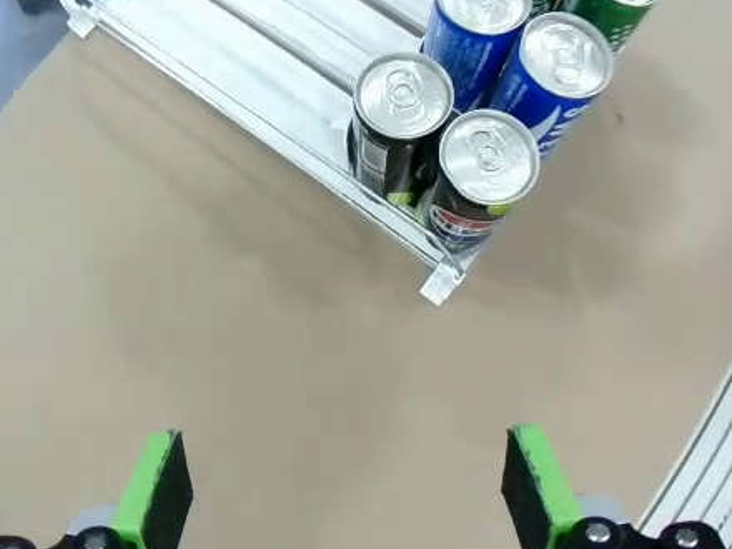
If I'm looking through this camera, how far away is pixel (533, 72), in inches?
11.2 inches.
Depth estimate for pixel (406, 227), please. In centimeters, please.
Somewhere near 40.5 centimeters.
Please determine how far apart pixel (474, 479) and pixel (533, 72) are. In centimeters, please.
The distance is about 26.5 centimeters.
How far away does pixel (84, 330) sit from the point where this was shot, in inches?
Looks like 15.7 inches.
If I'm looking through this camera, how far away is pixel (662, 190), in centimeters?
The camera is 42.8 centimeters from pixel (662, 190).
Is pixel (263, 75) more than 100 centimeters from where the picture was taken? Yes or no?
No.
